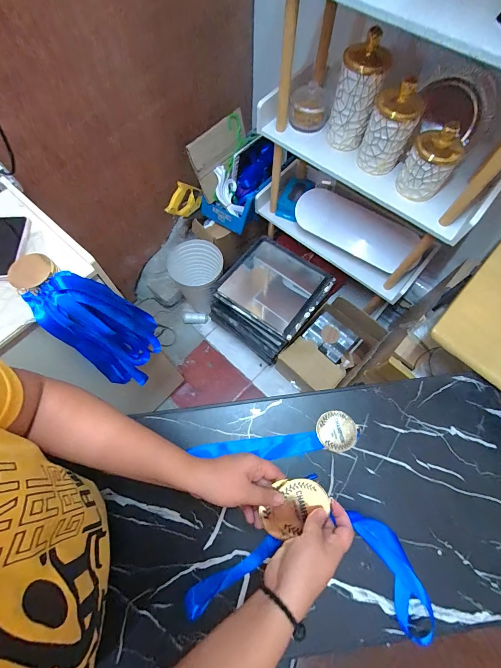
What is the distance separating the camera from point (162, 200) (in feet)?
3.987

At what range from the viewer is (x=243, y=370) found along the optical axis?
1365 millimetres

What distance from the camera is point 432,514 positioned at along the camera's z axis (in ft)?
1.753

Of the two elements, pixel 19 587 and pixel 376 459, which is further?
pixel 376 459

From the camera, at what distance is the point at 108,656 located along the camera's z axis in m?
0.465

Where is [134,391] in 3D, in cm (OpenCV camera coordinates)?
(-42.8, 21.2, 111.2)

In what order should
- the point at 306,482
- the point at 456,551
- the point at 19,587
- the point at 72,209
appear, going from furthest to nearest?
the point at 72,209 > the point at 456,551 > the point at 306,482 > the point at 19,587

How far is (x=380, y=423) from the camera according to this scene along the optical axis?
589 millimetres

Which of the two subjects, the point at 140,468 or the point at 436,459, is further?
the point at 436,459

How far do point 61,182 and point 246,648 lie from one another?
1.130 meters

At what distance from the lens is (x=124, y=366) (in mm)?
758

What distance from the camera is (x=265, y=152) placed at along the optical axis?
1.215m

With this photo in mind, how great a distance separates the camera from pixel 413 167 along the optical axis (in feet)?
2.341

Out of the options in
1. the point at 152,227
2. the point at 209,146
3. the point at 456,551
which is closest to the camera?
the point at 456,551

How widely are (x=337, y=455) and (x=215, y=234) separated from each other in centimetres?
98.6

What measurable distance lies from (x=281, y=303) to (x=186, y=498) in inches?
49.97

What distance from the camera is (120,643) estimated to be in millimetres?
471

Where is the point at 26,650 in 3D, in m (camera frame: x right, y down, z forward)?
(-0.154, 0.217, 0.207)

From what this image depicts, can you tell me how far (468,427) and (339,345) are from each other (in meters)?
0.697

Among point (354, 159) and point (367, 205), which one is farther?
point (367, 205)

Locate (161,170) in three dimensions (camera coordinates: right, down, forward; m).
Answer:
(-0.331, -0.606, 1.119)

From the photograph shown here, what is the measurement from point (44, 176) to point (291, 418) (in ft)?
3.147

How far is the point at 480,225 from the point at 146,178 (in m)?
1.190
